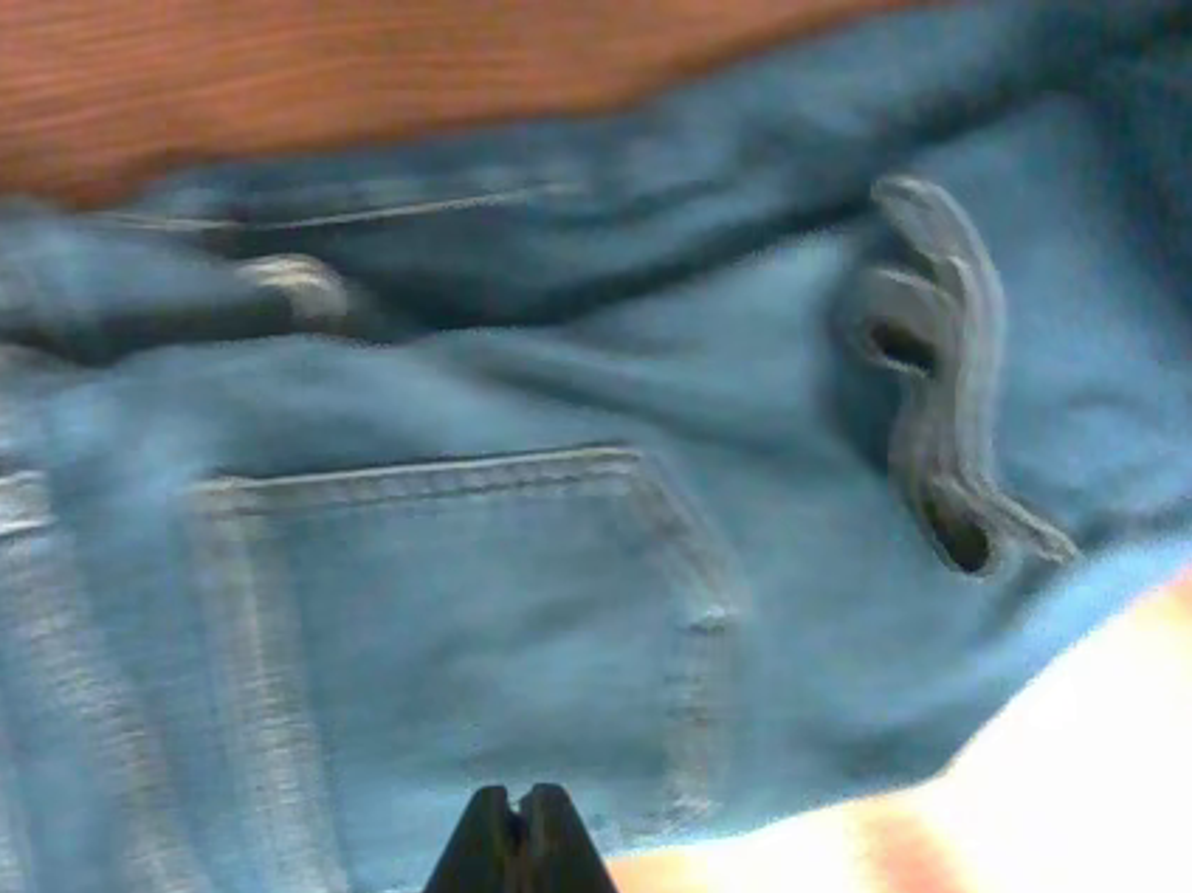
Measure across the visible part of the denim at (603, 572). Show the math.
Physical size ≈ 24.6 cm
Edge pixels: (513, 125), (659, 846)
Apparent size = √((659 - 513)² + (846 - 125)²) = 736 px
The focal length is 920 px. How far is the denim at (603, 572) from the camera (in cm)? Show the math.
Distance = focal length · physical size / apparent size = 920 · 24.6 / 736 = 30.8 cm
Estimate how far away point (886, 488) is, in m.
0.320
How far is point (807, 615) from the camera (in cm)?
31.2
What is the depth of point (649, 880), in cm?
35.3
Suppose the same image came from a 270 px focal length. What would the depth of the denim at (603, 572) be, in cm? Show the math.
Distance = focal length · physical size / apparent size = 270 · 24.6 / 736 = 9.0 cm
